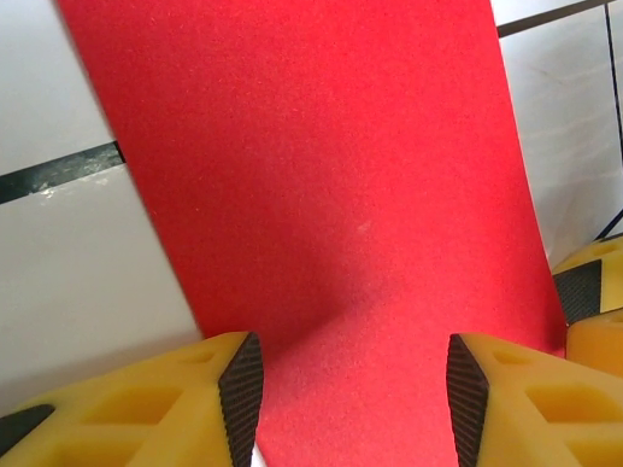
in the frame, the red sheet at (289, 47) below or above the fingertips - above
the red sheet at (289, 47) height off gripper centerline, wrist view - up by 5.2 cm
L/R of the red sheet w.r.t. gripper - left
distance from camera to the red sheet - 10.2 cm
